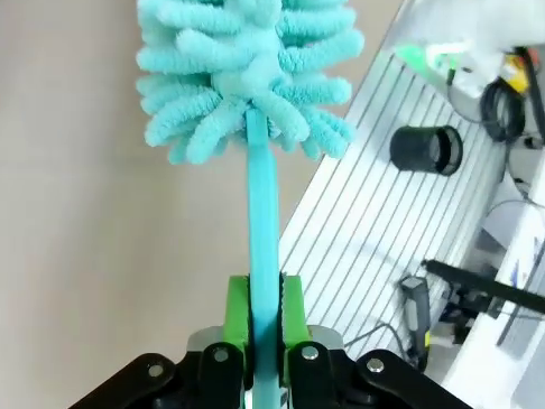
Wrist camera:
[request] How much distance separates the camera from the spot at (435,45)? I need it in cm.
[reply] It's 63.3 cm away.
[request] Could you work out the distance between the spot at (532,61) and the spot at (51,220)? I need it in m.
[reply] My estimate is 0.689 m.
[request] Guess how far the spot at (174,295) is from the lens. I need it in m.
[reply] Its depth is about 0.417 m.
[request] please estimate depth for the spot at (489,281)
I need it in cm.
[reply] Somewhere near 49.7 cm.
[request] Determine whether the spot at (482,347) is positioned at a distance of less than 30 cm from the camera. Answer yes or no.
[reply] No
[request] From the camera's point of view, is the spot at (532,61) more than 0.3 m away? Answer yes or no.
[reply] Yes
